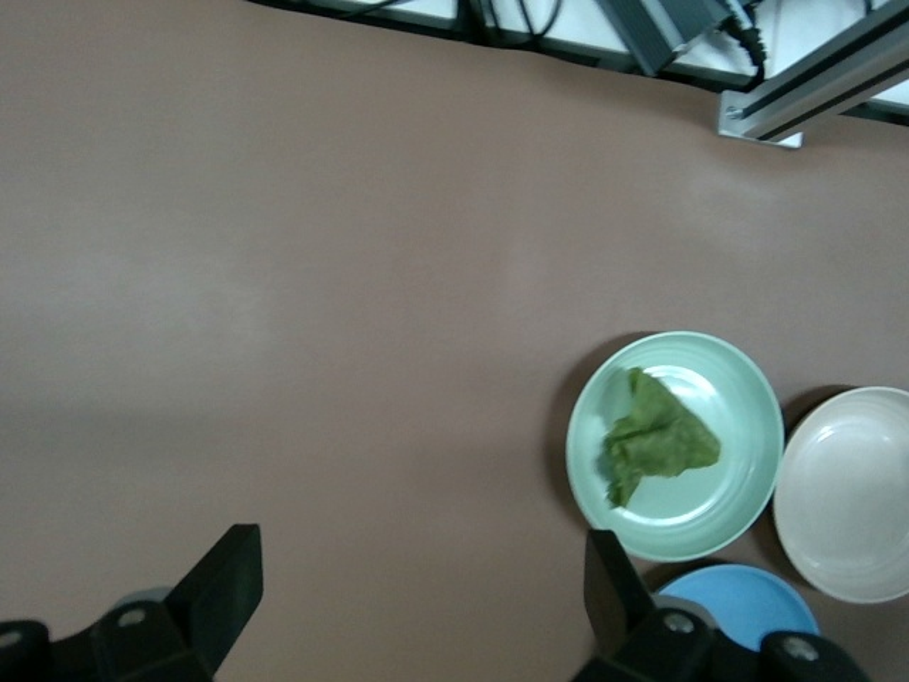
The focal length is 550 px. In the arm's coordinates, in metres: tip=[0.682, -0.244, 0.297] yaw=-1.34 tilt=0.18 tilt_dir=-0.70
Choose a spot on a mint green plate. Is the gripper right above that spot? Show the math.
Mint green plate: pixel (683, 517)
Going straight down, the gripper lands at: (397, 427)
Error right in the picture ≈ 0.254 m
Error up in the picture ≈ -0.090 m
Picture right, in the arm's axes = (cos(yaw), sin(yaw)) = (cos(-1.34), sin(-1.34)) = (0.229, -0.973)
Picture up, in the arm's axes = (-sin(yaw), cos(yaw)) = (0.973, 0.229)
Move = error right · picture right + error up · picture up = 0.254 · (0.229, -0.973) + (-0.090) · (0.973, 0.229) = (-0.029, -0.268) m
Target = tip + move = (0.682, -0.244) + (-0.029, -0.268) = (0.653, -0.512) m
Distance to move = √((-0.029)² + (-0.268)²) = 0.270 m
Lined up (within 0.02 m)? 0.270 ≥ 0.02, so no
